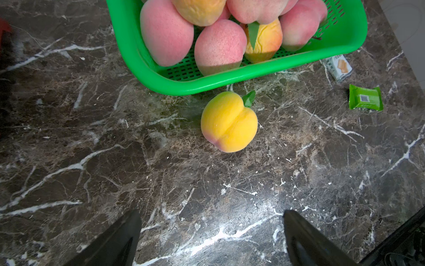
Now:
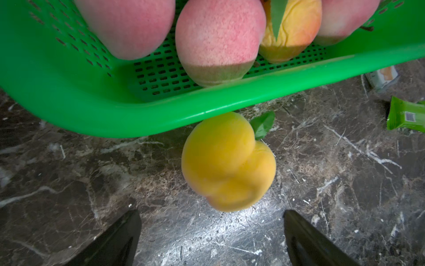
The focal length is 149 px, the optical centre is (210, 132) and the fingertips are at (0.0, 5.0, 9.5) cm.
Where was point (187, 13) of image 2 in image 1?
[202, 38]
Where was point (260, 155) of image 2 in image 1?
[246, 112]
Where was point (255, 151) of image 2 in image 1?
[243, 110]
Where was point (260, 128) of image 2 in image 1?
[247, 101]
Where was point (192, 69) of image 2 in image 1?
[205, 68]
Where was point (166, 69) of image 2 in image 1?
[186, 72]
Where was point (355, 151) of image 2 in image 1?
[324, 125]
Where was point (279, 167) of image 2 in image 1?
[266, 135]
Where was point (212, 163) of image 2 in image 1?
[219, 116]
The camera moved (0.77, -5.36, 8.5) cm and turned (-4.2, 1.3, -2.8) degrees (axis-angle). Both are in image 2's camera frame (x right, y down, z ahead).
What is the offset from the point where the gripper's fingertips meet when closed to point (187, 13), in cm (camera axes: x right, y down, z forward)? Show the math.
In image 1: (202, 38)
Lens distortion: small
With the camera's turn undone = (202, 38) rotated by (4.2, -1.3, 2.8) degrees = (203, 21)
Parallax in x = 203 − 187 = 16 px
Pixels from centre = 203 − 210 = -7 px
Depth = (focal length × move right − pixels from centre × move ahead) / parallax = (149 × 0.77 − (-7) × 8.5) / 16 = (114.73 − (-59.5)) / 16 = 174.23 / 16 = 10.9 cm
Right of the camera ≈ -1.7 cm
Down from the camera ≈ -8.1 cm
From the fingertips = (right, down, depth) − fingertips = (-1.7, -8.1, 10.9) − (0.0, 5.0, 9.5) = (-1.7, -13.1, 1.4) cm
Between the fingers? no
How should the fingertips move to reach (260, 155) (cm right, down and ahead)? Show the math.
In image 1: (246, 112)
Lens distortion: small
With the camera's turn undone = (246, 112) rotated by (4.2, -1.3, 2.8) degrees = (244, 103)
Parallax in y = 103 − 155 = -52 px
Pixels from centre = 103 − 132 = -29 px
Depth = (focal length × move down − pixels from centre × move ahead) / parallax = (149 × (-5.36) − (-29) × 8.5) / (-52) = (-798.64 − (-246.5)) / (-52) = -552.14 / (-52) = 10.6 cm
Right of the camera = (x − centre x) × depth / focal length = (260 − 210) × 10.6 / 149 = 3.6 cm
Down from the camera = (y − centre y) × depth / focal length = (155 − 132) × 10.6 / 149 = 1.6 cm
From the fingertips = (right, down, depth) − fingertips = (3.6, 1.6, 10.6) − (0.0, 5.0, 9.5) = (3.6, -3.4, 1.1) cm
Between the fingers? no
